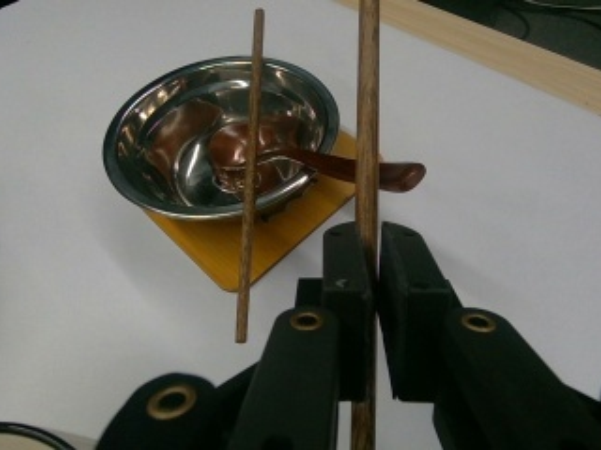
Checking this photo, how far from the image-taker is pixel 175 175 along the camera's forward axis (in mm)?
275

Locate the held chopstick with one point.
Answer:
(367, 120)

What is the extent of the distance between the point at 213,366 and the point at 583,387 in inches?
7.30

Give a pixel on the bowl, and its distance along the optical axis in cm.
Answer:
(220,135), 28.7 cm

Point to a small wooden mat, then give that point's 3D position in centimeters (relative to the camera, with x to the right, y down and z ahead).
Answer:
(222,252), at (-4.6, 1.6, 24.9)

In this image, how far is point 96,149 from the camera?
314 millimetres

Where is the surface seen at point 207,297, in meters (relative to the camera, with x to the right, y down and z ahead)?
(-0.052, 0.041, 0.237)

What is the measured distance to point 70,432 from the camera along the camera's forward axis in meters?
0.204

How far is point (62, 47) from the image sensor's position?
39.8 centimetres

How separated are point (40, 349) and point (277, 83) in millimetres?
212

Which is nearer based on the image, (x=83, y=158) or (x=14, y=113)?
(x=83, y=158)

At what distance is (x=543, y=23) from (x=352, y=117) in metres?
1.781

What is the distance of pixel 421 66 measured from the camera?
344mm

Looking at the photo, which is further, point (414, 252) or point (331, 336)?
point (414, 252)

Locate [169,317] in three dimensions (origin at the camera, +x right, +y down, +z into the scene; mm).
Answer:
(-72, 52, 232)

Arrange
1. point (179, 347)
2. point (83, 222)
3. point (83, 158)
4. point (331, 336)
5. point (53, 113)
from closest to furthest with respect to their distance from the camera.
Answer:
point (331, 336) → point (179, 347) → point (83, 222) → point (83, 158) → point (53, 113)

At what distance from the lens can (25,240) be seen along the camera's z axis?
272 millimetres

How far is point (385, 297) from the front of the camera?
0.086m

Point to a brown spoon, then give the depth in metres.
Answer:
(307,162), 0.214 metres

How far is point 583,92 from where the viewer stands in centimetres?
34.4

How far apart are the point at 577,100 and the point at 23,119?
18.29 inches
